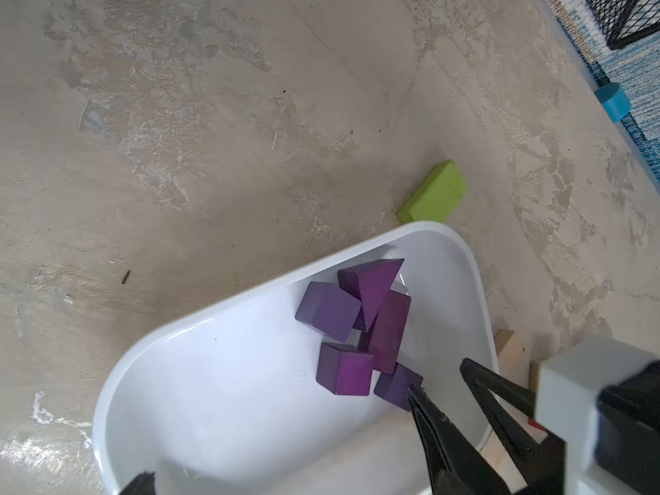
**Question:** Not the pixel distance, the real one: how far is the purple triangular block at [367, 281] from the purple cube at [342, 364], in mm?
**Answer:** Approximately 56 millimetres.

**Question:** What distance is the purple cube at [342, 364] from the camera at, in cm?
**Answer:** Its depth is about 23.6 centimetres.

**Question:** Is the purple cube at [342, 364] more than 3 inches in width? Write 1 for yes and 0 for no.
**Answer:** 0

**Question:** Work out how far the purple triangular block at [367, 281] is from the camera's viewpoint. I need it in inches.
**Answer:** 9.4 inches.

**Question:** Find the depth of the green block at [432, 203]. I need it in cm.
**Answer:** I'd say 27.3 centimetres.

